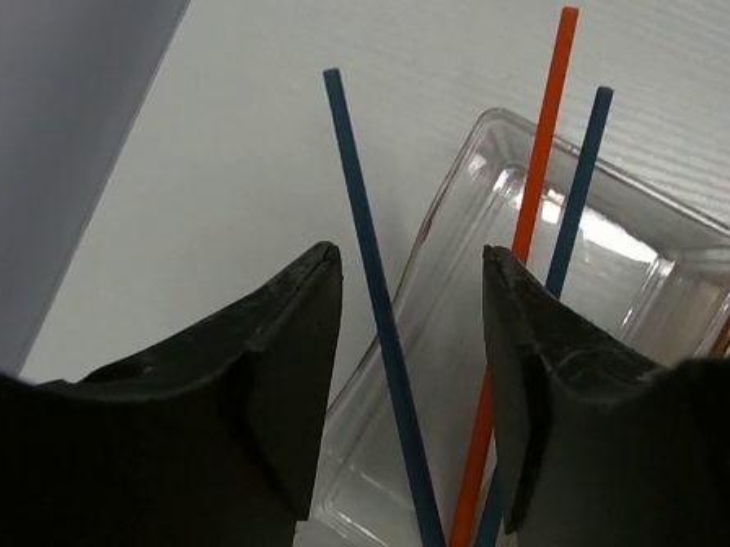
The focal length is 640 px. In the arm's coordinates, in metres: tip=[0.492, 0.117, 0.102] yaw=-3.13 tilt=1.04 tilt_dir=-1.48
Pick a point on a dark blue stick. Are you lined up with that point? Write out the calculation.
Dark blue stick: pixel (414, 455)
Going straight down, the gripper lands at: (450, 270)
Error right in the picture ≈ -0.009 m
Error up in the picture ≈ -0.060 m
Picture right, in the arm's axes = (cos(yaw), sin(yaw)) = (cos(-3.13), sin(-3.13)) = (-1.000, -0.012)
Picture up, in the arm's axes = (-sin(yaw), cos(yaw)) = (0.012, -1.000)
Move = error right × picture right + error up × picture up = -0.009 × (-1.000, -0.012) + (-0.060) × (0.012, -1.000) = (0.008, 0.060) m
Target = tip + move = (0.492, 0.117) + (0.008, 0.060) = (0.500, 0.177) m
Length of the move = √(0.008² + 0.060²) = 0.061 m
Lined up (within 0.02 m)? 0.061 ≥ 0.02, so no
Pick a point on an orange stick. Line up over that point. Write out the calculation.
Orange stick: pixel (569, 15)
Going straight down, the gripper lands at: (450, 270)
Error right in the picture ≈ 0.045 m
Error up in the picture ≈ 0.093 m
Picture right, in the arm's axes = (cos(yaw), sin(yaw)) = (cos(-3.13), sin(-3.13)) = (-1.000, -0.012)
Picture up, in the arm's axes = (-sin(yaw), cos(yaw)) = (0.012, -1.000)
Move = error right × picture right + error up × picture up = 0.045 × (-1.000, -0.012) + 0.093 × (0.012, -1.000) = (-0.044, -0.094) m
Target = tip + move = (0.492, 0.117) + (-0.044, -0.094) = (0.448, 0.023) m
Length of the move = √((-0.044)² + (-0.094)²) = 0.104 m
Lined up before moving (within 0.02 m)? 0.104 ≥ 0.02, so no
